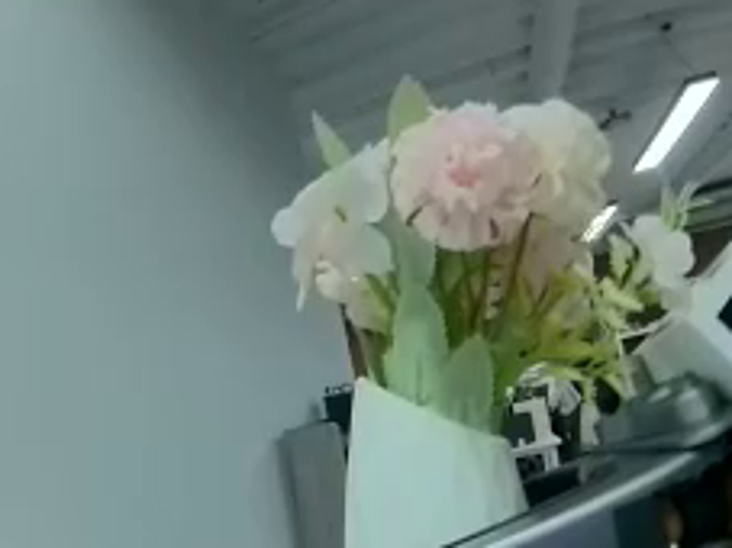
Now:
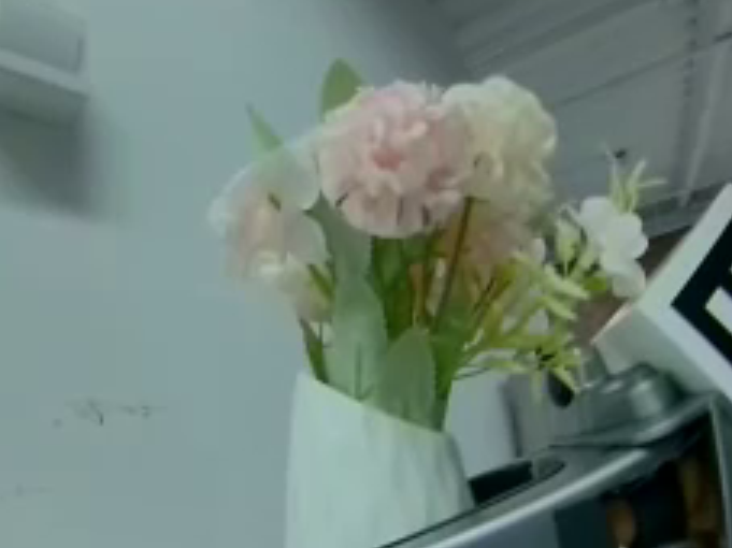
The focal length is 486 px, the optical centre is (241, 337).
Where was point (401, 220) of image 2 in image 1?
moved
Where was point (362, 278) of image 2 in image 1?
moved
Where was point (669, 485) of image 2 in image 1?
on the gripper
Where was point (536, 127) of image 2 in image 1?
moved
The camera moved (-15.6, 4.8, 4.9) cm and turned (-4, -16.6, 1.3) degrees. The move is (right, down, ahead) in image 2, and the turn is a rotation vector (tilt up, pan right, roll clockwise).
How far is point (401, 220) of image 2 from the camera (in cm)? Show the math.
Same point in image 1: it moved, so can't triangulate
Depth ≈ 11.2 cm
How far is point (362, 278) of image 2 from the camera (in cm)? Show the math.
Same point in image 1: it moved, so can't triangulate
Depth ≈ 14.1 cm
